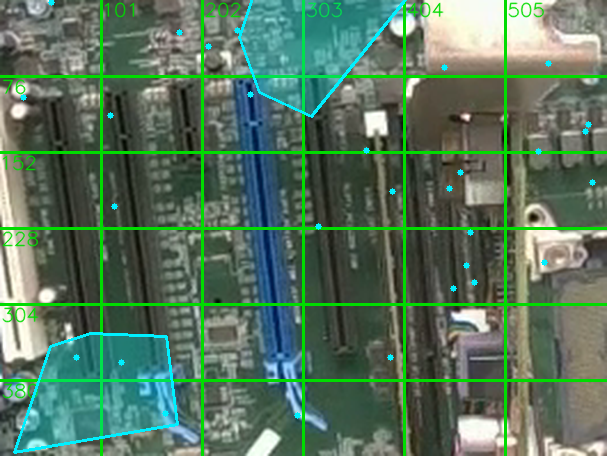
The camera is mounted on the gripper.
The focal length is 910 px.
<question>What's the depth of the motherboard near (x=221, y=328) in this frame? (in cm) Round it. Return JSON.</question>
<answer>{"value_cm": 30}</answer>
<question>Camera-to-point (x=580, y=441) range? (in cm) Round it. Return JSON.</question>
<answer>{"value_cm": 29}</answer>
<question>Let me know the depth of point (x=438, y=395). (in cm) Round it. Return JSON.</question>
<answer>{"value_cm": 29}</answer>
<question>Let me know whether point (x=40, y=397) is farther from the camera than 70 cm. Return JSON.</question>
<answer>{"value": false}</answer>
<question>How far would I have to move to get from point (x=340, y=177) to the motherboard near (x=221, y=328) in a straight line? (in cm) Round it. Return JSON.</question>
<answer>{"value_cm": 6}</answer>
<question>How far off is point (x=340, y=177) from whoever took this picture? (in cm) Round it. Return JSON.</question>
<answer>{"value_cm": 30}</answer>
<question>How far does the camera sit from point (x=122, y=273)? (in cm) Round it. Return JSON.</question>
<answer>{"value_cm": 30}</answer>
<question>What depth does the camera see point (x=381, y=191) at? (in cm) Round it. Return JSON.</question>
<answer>{"value_cm": 27}</answer>
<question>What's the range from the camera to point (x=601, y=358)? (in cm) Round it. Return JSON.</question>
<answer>{"value_cm": 29}</answer>
